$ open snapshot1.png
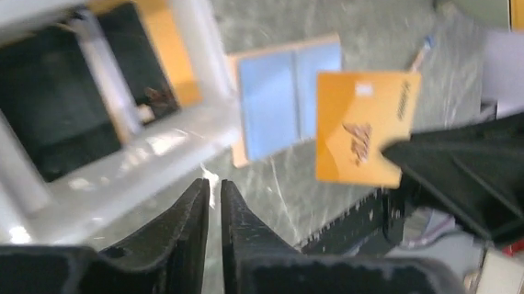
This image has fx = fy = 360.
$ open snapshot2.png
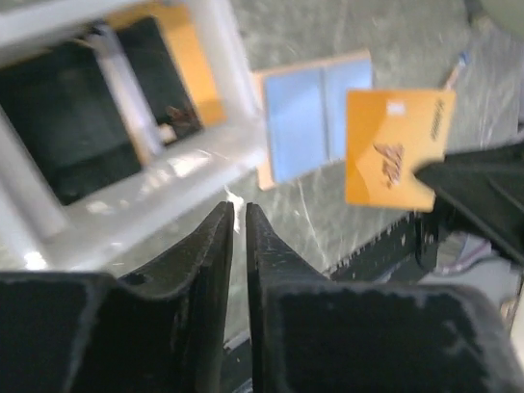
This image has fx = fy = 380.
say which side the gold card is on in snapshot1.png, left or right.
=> right
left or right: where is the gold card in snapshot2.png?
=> right
